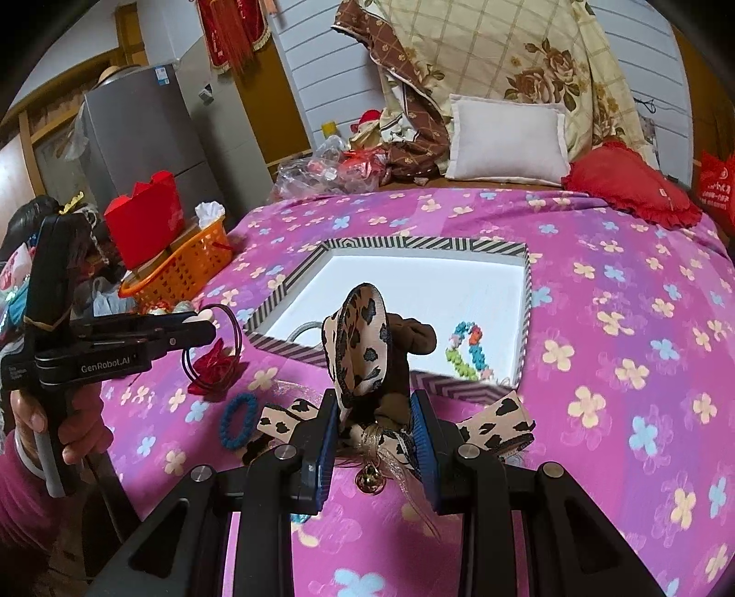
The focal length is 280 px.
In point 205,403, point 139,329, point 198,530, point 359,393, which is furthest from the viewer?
point 205,403

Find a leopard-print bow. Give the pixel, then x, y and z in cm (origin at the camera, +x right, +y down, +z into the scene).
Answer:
(361,340), at (-0.4, 0.6, 12.6)

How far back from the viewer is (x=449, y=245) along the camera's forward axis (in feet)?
1.252

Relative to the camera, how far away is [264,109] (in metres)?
1.062

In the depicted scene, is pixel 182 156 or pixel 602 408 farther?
pixel 182 156

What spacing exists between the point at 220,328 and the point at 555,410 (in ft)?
1.585

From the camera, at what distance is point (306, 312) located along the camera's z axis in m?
0.395

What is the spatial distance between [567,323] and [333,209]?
64.9 cm

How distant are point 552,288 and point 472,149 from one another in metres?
0.679

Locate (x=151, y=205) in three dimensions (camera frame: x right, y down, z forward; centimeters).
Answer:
(-47.7, -26.4, 43.9)

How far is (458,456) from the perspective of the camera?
73 millimetres

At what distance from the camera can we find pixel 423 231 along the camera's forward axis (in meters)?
0.462

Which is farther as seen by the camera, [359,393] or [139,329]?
[139,329]

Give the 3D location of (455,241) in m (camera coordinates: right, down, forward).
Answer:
(0.121, -0.119, 0.373)

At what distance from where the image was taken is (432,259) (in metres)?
0.408

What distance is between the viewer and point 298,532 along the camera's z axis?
0.599 ft

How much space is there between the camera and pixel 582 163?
0.549m

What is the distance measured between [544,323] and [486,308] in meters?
0.072
